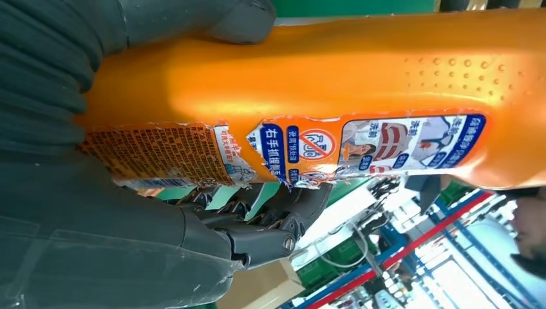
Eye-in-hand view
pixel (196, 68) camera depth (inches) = 4.5
